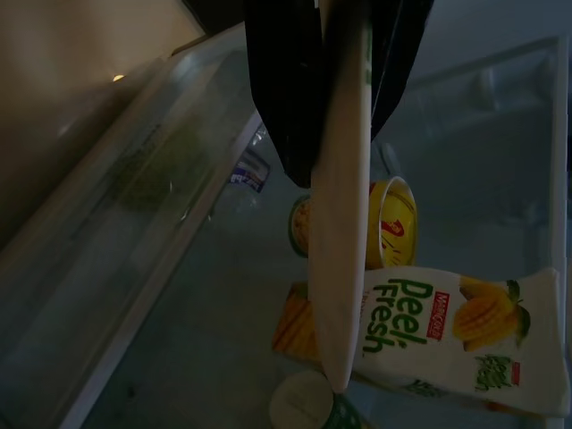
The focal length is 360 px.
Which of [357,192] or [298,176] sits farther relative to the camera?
[298,176]

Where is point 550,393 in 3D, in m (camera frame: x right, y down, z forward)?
(0.106, 0.068, 0.137)

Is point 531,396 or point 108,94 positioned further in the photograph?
point 108,94

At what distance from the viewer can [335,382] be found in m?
0.092

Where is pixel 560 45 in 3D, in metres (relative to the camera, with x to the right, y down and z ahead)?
(0.205, -0.132, 0.255)

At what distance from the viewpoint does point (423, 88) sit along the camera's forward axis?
33.1 cm

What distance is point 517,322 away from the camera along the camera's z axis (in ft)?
0.524

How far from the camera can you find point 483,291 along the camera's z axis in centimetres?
17.4

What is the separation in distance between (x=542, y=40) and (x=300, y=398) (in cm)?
31.3

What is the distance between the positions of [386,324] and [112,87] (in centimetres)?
41.5

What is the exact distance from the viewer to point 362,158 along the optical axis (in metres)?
0.062

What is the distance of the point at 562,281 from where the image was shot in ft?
0.633

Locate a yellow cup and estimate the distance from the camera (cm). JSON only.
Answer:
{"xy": [394, 224], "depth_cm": 26.0}

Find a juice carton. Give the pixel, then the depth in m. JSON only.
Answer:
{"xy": [448, 335], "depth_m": 0.170}

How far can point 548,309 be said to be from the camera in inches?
6.02

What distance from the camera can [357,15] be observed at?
0.205 ft

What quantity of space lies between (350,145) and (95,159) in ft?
1.088

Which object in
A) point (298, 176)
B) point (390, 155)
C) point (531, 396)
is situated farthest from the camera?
point (390, 155)

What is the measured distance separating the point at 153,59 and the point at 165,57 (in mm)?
23
